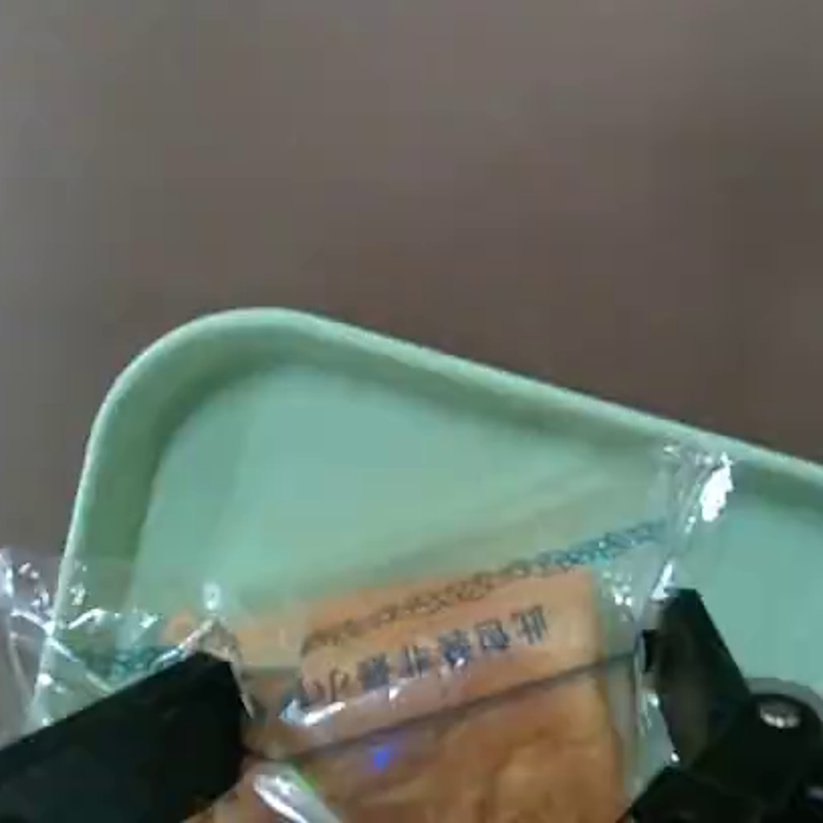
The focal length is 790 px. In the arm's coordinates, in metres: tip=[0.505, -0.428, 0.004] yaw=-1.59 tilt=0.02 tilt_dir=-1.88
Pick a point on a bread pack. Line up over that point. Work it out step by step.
Bread pack: pixel (446, 662)
Where the gripper would land: (448, 603)
Gap right in the picture ≈ 0.001 m
Gap up in the picture ≈ 0.001 m
Picture right, in the arm's axes = (cos(yaw), sin(yaw)) = (cos(-1.59), sin(-1.59)) = (-0.019, -1.000)
Picture up, in the arm's axes = (-sin(yaw), cos(yaw)) = (1.000, -0.019)
Move = gap right · picture right + gap up · picture up = 0.001 · (-0.019, -1.000) + 0.001 · (1.000, -0.019) = (0.001, -0.001) m
Target = tip + move = (0.505, -0.428) + (0.001, -0.001) = (0.506, -0.429) m
Length of the move = √(0.001² + (-0.001)²) = 0.001 m
Lined up before the move (within 0.02 m)? 0.001 < 0.02, so yes
